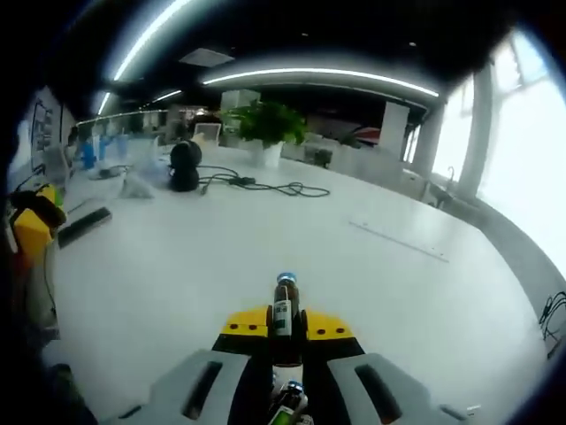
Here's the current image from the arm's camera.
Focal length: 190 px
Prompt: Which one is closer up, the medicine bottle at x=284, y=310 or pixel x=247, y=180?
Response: The medicine bottle at x=284, y=310.

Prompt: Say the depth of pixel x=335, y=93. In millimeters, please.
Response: Approximately 4166 mm.

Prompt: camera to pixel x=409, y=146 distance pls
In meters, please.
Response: Approximately 4.192 m.

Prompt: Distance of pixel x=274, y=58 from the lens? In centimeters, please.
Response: Approximately 301.1 cm.

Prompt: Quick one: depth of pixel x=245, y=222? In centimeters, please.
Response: Approximately 36.7 cm.

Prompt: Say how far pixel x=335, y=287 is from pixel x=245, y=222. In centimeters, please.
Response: Approximately 21.6 cm.

